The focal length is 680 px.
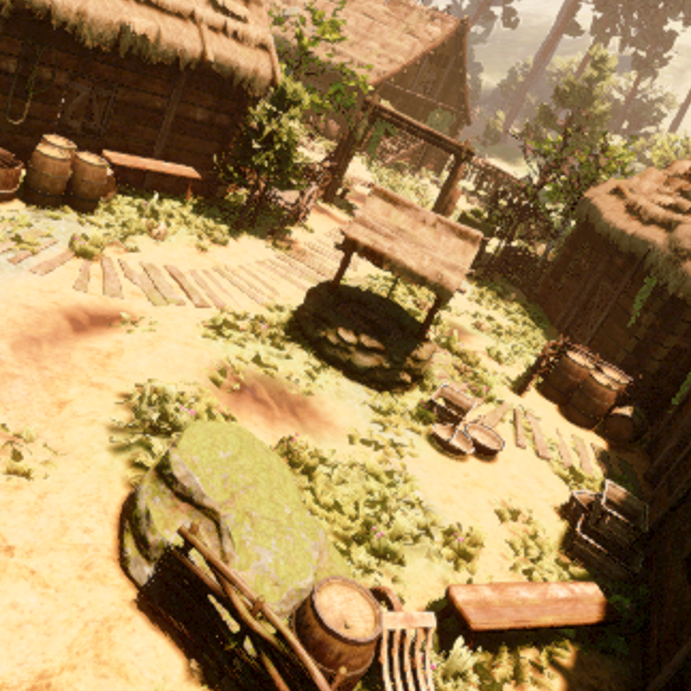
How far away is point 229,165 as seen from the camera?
15298mm

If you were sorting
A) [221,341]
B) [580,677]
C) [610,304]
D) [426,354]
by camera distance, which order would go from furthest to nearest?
[610,304] > [426,354] > [221,341] > [580,677]

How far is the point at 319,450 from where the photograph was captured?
9.39 metres

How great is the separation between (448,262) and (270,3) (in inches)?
1365

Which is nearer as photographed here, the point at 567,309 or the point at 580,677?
the point at 580,677

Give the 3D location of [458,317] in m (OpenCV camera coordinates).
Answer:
(2.83, -0.74, 17.41)

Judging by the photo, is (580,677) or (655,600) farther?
(655,600)

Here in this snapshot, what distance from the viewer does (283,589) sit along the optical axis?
6.54m

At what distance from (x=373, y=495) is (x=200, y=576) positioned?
12.4 ft

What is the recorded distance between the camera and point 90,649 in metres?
5.65

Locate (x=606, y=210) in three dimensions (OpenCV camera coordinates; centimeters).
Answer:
(721, -379, 1915)

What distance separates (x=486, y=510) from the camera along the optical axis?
10.1 meters

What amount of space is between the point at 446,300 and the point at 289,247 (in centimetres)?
676

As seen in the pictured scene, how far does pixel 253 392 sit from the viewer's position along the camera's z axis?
9918mm

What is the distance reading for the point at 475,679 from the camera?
709cm

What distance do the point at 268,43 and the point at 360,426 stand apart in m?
10.2

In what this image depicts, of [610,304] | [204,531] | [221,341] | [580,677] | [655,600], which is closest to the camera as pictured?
[204,531]

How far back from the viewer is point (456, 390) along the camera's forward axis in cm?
1225

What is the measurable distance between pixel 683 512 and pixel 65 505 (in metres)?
8.51

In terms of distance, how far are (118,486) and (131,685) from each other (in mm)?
2228

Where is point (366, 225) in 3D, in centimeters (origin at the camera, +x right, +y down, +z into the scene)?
(34, -200, 1126)

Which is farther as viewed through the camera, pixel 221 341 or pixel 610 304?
pixel 610 304

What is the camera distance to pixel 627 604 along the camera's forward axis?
900cm
